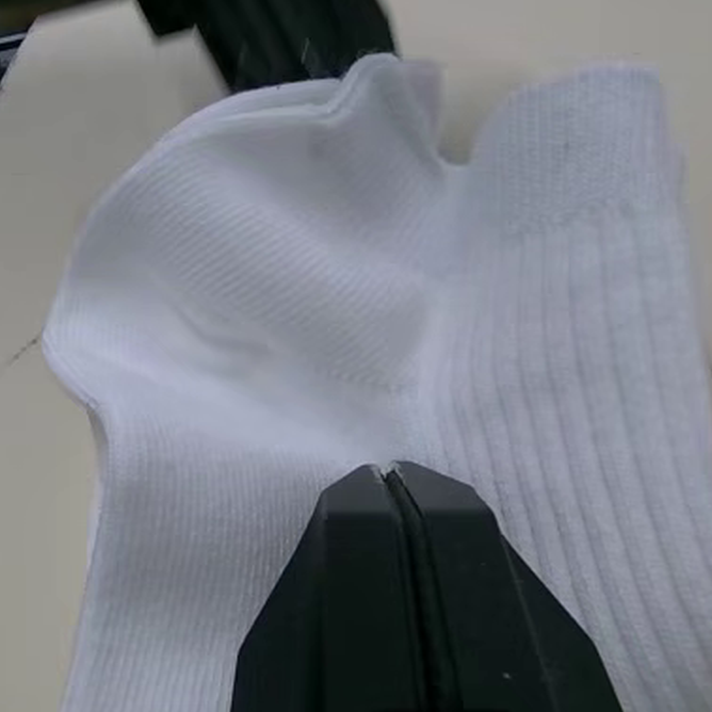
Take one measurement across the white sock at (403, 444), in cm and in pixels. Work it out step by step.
Physical size ~ 7.8 cm
Edge pixels: (101, 482), (707, 407)
Size in pixels = sqrt((707 - 101)**2 + (482 - 407)**2) = 611 px
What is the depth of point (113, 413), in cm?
10.0
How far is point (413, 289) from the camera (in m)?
0.122
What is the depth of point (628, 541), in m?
0.084
